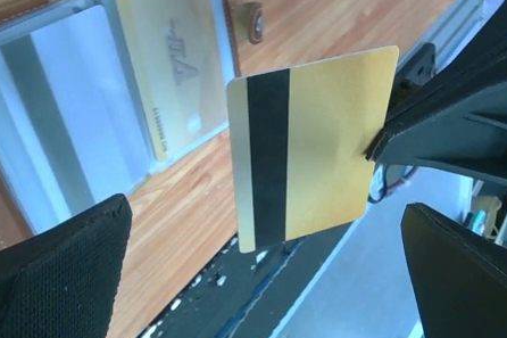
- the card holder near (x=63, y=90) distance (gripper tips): 10 cm
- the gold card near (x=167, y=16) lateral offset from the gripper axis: 5 cm to the left
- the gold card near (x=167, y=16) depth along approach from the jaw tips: 11 cm
